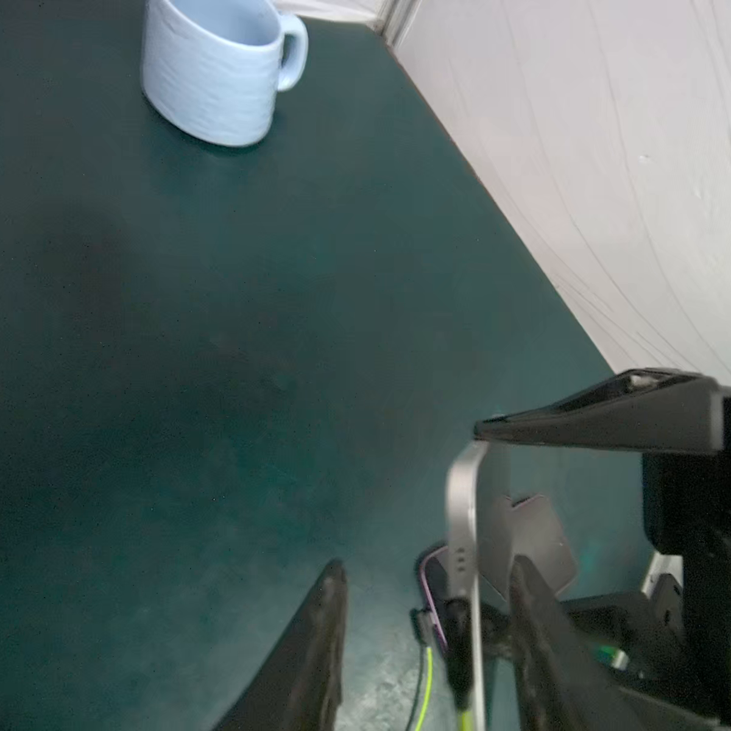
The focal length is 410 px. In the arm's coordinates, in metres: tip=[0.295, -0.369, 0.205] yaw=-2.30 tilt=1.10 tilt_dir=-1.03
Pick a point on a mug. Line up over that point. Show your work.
Mug: pixel (215, 64)
Spot straight below the gripper: (260, 606)
Error right in the image ≈ -0.111 m
Error up in the image ≈ 0.322 m
Image right, in the arm's axes = (cos(yaw), sin(yaw)) = (cos(-2.30), sin(-2.30)) = (-0.666, -0.746)
Image up, in the arm's axes = (-sin(yaw), cos(yaw)) = (0.746, -0.666)
Move = error right × image right + error up × image up = -0.111 × (-0.666, -0.746) + 0.322 × (0.746, -0.666) = (0.314, -0.132) m
Goal = tip + move = (0.295, -0.369) + (0.314, -0.132) = (0.609, -0.501) m
Length of the move = √(0.314² + (-0.132)²) = 0.341 m
Lined up before the move (within 0.02 m)? 0.341 ≥ 0.02, so no
